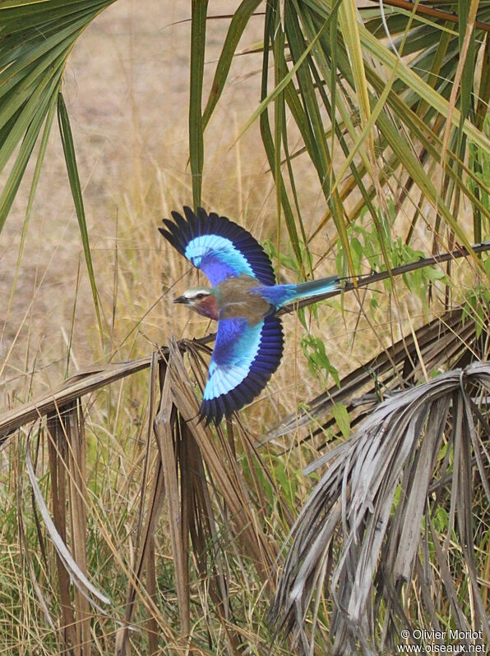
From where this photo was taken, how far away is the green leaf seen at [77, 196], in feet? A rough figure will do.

8 ft.

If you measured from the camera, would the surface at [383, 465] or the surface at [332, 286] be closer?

The surface at [383, 465].

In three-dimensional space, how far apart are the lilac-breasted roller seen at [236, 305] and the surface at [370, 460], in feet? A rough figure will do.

2 ft.

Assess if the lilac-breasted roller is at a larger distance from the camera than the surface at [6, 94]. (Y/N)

Y.

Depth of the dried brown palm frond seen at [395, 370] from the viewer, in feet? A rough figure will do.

9 ft.

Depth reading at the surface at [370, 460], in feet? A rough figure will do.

7 ft.

